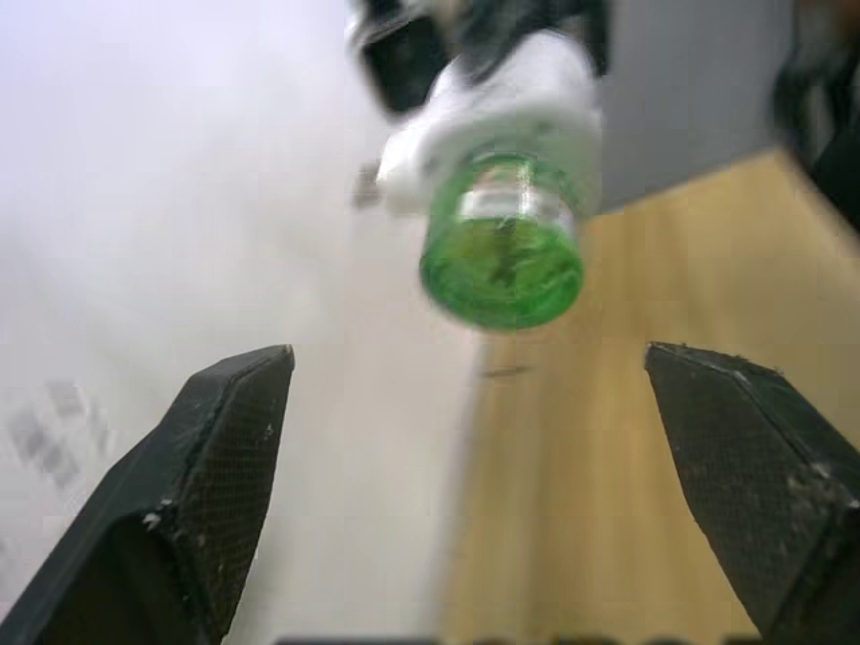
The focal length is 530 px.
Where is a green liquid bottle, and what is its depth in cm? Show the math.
Position in the image: (503, 268)
Edge pixels: (502, 155), (502, 329)
Size in pixels = 329 - 155 = 174 px
True size ≈ 4.3 cm
Distance from the camera = focal length * true size / size in pixels = 530 * 4.3 / 174 = 13.1 cm
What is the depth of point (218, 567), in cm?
6.6
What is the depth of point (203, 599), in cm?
6.3
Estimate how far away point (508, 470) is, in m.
0.367
